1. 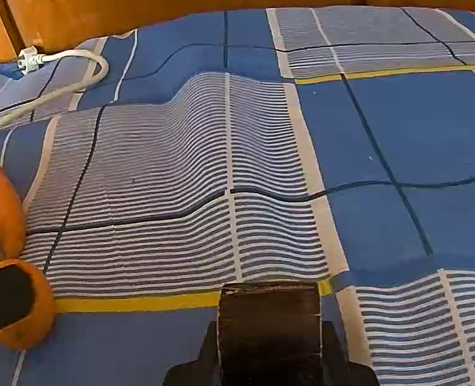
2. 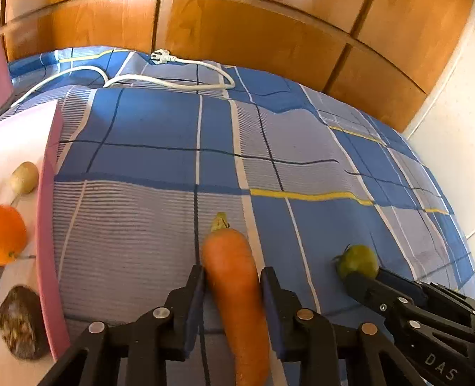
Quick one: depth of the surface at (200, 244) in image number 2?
0.141 meters
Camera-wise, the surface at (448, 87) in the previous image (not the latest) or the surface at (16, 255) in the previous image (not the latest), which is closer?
the surface at (16, 255) in the previous image (not the latest)
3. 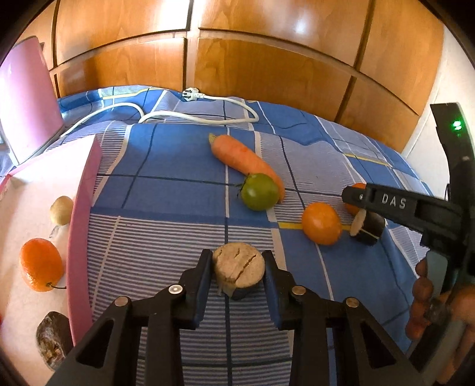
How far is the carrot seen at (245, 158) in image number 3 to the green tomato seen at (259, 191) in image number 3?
0.049 meters
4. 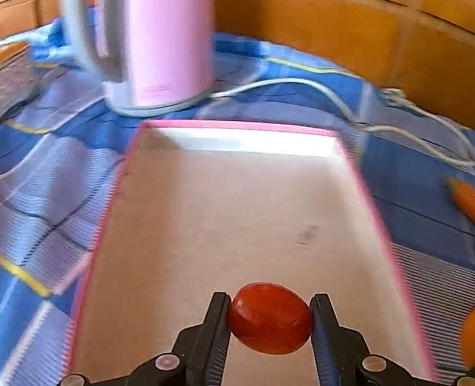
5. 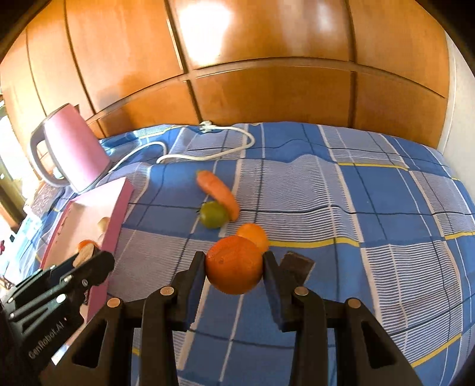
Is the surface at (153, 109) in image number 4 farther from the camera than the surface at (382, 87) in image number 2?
no
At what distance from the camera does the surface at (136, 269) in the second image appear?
0.117 meters
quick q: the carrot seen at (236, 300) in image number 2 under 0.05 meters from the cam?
no
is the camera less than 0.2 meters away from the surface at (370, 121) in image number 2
no
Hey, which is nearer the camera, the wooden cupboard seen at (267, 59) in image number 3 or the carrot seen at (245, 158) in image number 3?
the carrot
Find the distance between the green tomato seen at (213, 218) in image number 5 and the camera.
0.213 meters
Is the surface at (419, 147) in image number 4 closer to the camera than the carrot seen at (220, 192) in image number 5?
no
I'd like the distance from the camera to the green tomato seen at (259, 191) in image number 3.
0.149 meters
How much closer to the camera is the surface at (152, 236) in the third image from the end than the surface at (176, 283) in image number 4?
0.065 meters
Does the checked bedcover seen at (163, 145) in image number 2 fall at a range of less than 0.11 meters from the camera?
no
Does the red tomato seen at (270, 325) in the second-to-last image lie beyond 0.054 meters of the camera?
yes
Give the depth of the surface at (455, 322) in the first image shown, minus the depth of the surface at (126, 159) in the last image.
-0.303 meters
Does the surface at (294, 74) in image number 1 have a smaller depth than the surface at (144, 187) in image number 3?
no
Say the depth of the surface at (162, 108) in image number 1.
0.249 meters
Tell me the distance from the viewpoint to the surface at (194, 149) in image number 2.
0.204 meters
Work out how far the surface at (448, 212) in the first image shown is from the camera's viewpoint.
0.150 meters
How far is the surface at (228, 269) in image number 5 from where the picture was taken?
0.103 meters
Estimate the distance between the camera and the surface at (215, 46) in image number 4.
0.487 meters
